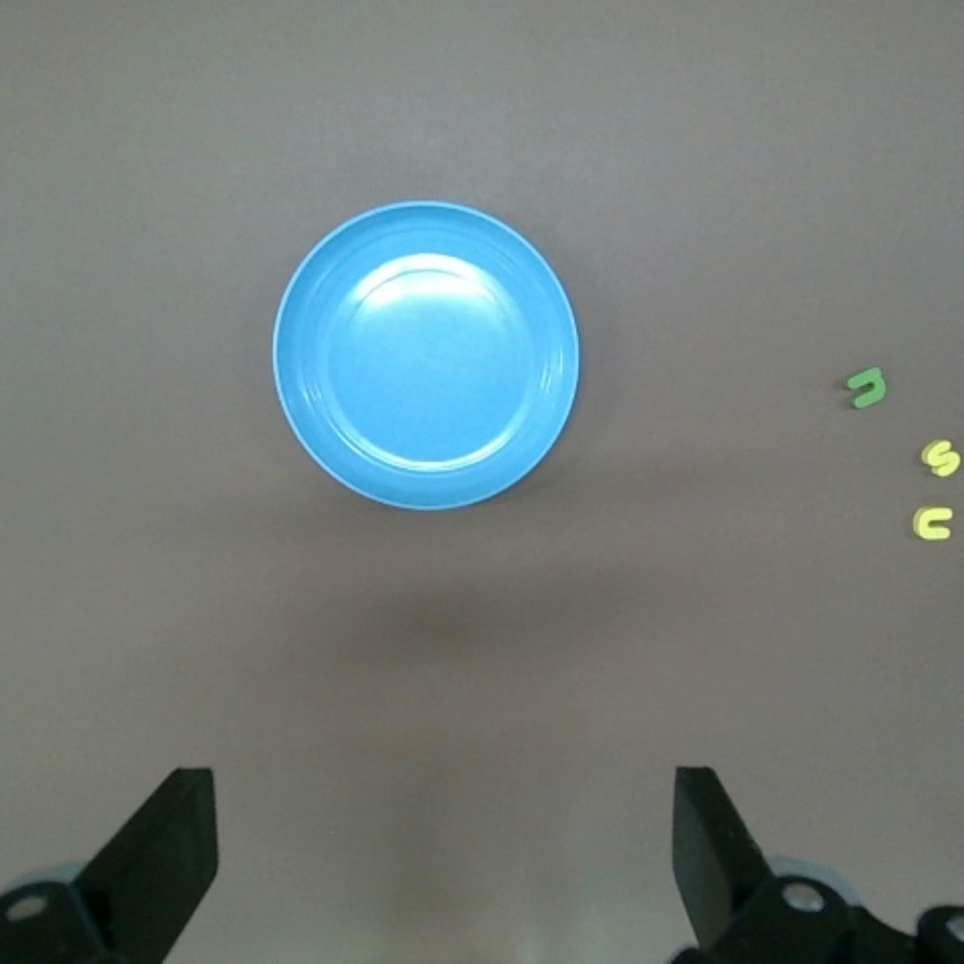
The real-world width of the blue plate is close to 0.195 m.
